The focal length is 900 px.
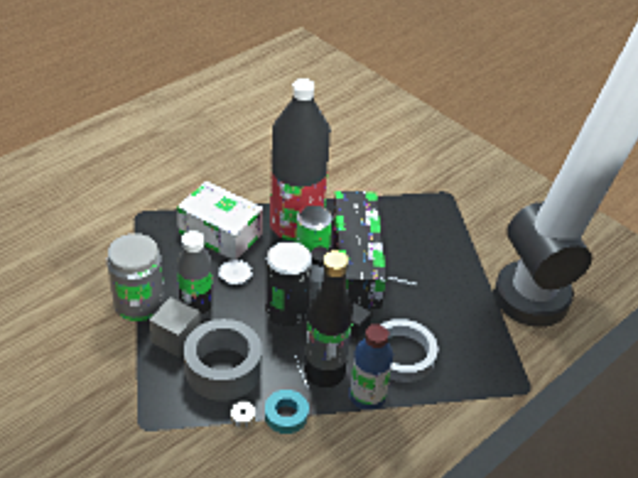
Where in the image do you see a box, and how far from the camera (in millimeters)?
(222,219), 1444 millimeters

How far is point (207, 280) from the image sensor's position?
1317 millimetres

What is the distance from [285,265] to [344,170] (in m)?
0.404

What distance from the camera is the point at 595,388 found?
28.65 inches

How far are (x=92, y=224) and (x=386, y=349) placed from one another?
1.934ft

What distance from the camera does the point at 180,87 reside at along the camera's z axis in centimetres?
180.9

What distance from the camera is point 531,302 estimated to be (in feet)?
4.549

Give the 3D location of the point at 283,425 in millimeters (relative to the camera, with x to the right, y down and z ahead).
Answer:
(-50, 253, 1218)

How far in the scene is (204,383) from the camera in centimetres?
124.3

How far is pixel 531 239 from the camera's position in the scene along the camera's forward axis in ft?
4.346

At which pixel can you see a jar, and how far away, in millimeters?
(136, 278), 1288 millimeters

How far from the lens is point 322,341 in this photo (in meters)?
1.222

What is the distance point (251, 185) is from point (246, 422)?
513 mm

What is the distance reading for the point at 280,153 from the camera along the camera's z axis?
4.384 ft

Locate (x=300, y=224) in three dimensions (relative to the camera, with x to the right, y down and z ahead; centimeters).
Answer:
(-2.9, -2.2, 134.6)

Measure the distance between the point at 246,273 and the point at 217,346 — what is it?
153 mm

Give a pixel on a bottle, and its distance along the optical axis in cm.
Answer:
(371, 368), 120.2 cm
